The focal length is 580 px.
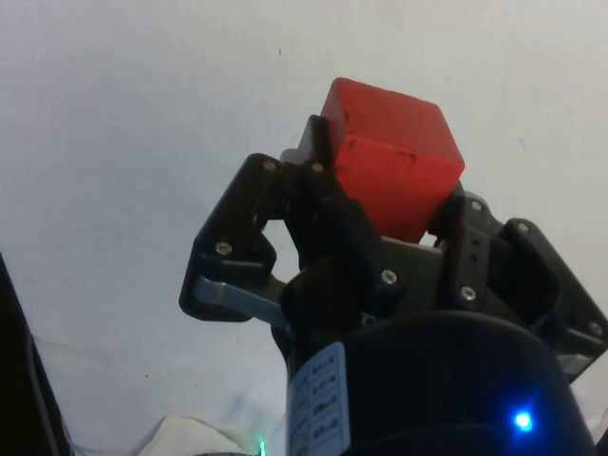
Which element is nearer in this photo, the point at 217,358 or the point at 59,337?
the point at 59,337

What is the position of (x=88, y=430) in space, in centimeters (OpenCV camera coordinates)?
(-30.4, 27.0, 81.6)

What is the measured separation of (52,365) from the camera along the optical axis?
0.731m

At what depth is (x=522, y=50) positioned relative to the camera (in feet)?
1.721

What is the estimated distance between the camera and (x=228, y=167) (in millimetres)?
575

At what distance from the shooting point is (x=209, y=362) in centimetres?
75.0

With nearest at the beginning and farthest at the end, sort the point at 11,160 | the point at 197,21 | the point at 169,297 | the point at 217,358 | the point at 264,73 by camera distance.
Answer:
the point at 197,21 < the point at 264,73 < the point at 11,160 < the point at 169,297 < the point at 217,358

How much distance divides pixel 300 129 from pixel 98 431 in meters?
0.542

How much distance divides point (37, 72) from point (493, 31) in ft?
1.308

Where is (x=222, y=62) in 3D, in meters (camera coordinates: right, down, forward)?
(-0.073, -0.155, 0.510)

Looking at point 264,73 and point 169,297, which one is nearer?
point 264,73

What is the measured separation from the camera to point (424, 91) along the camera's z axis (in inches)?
21.33

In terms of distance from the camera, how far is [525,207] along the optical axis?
24.94 inches

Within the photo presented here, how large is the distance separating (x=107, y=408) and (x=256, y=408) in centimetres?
20.1

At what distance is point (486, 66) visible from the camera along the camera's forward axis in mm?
532

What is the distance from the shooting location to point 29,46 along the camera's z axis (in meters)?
0.489

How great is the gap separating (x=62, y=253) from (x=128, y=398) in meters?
0.255

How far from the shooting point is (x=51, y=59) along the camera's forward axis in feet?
1.631

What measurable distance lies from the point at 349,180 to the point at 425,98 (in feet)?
1.258

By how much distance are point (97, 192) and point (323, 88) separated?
0.812 ft

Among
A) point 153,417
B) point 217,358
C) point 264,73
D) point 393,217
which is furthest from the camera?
point 153,417

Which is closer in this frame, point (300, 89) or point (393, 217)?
point (393, 217)

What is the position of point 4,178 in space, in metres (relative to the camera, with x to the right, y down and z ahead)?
(-0.291, -0.058, 0.564)
